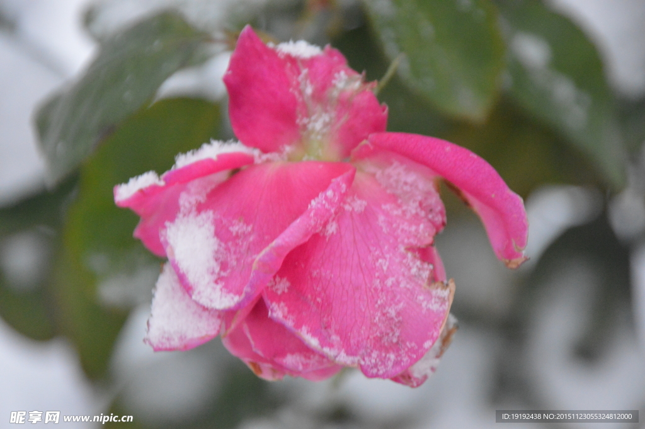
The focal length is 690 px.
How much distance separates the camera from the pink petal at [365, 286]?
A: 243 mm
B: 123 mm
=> B
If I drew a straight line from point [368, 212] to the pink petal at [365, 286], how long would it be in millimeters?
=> 15 mm
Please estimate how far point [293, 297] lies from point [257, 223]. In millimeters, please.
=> 15 mm
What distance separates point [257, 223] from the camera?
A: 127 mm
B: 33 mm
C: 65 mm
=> A
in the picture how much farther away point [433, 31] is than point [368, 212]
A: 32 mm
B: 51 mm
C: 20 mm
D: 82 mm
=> B
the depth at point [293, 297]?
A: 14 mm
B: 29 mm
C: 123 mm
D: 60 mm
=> C
